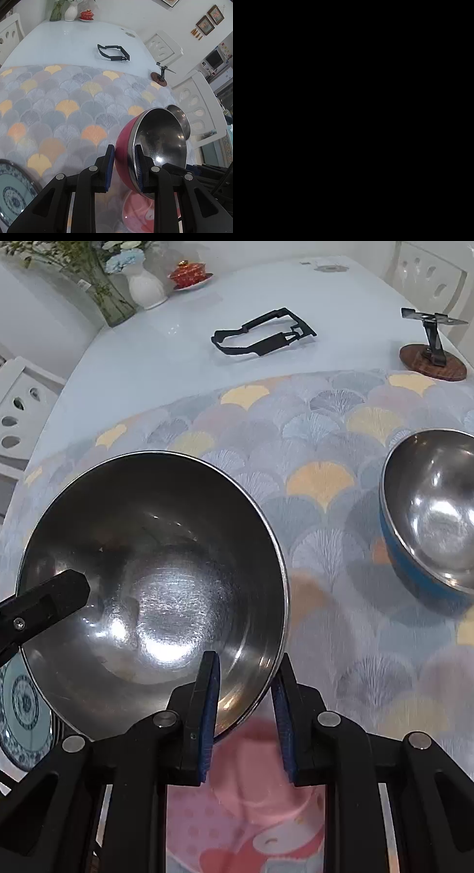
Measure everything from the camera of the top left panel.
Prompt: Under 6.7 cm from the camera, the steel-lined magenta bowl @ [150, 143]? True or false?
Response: false

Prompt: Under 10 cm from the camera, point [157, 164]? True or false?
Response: false

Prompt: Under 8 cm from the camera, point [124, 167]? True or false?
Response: false

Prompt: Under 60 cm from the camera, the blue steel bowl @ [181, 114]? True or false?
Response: true

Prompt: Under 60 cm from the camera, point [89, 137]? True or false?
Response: true

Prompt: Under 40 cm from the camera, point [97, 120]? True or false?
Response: true

